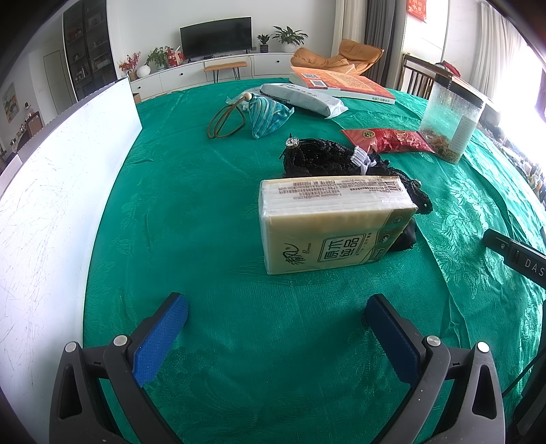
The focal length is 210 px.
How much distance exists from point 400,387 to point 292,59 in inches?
89.78

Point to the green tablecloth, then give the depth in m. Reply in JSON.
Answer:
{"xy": [191, 211], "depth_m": 0.152}

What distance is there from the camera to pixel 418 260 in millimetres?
126

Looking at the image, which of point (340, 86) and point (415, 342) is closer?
point (415, 342)

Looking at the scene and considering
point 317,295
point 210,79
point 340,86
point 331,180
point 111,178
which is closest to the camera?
point 331,180

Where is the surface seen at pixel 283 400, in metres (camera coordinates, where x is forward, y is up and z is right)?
(0.080, -0.082, 0.003)

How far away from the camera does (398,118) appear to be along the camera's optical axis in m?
0.29

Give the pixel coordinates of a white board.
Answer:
(52, 191)

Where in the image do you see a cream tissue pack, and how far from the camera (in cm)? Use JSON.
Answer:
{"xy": [331, 221], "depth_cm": 8.6}

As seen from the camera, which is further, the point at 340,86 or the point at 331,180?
the point at 340,86

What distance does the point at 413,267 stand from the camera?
4.84 inches

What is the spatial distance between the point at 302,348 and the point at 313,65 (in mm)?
2103

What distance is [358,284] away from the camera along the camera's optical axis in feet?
0.39

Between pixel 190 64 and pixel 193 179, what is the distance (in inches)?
106.57

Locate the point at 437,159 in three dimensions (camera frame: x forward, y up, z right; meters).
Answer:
(0.217, 0.105, 0.226)

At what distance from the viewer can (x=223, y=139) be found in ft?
0.71

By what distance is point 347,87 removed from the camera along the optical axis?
12.58 inches

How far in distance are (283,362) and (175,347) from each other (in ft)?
0.19

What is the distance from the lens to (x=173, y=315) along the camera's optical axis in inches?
3.53

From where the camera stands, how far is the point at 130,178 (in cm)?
18.3

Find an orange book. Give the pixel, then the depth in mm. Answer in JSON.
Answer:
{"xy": [345, 83], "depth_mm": 335}

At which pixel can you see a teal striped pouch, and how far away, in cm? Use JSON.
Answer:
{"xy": [267, 114], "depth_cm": 20.0}

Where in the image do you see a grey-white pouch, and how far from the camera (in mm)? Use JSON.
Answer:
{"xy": [300, 98], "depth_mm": 244}
